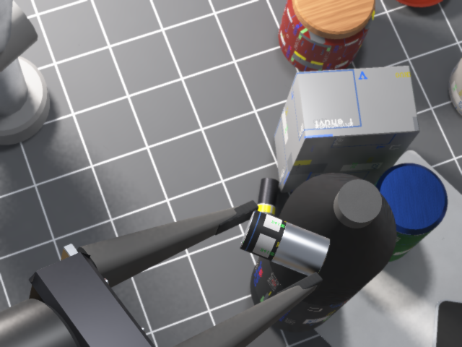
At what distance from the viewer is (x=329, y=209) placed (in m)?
0.675

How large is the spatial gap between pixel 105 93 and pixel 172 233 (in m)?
0.450

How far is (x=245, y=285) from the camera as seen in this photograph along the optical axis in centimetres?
94.7

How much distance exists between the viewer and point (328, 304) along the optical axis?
0.785m

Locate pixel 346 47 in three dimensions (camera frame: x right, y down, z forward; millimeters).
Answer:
(113, -123, 952)

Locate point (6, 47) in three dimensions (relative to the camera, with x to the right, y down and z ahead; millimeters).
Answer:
(-188, -105, 812)

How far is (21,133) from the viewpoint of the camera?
94.8 centimetres

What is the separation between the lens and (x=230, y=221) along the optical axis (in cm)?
59.6

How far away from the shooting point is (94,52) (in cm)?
100.7

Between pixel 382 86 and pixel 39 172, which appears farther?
pixel 39 172

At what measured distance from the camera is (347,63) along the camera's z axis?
1005 mm

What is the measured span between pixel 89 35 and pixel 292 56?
212 millimetres

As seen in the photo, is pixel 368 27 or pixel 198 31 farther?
pixel 198 31

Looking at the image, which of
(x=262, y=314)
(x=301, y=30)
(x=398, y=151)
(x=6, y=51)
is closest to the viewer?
(x=262, y=314)

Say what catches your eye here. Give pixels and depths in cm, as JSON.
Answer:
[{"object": "box", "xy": [345, 123], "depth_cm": 82.6}, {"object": "bottle", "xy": [347, 251], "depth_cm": 68.5}]

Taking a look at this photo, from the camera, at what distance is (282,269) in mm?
754

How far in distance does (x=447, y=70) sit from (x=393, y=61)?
58 millimetres

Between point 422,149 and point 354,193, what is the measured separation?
371 millimetres
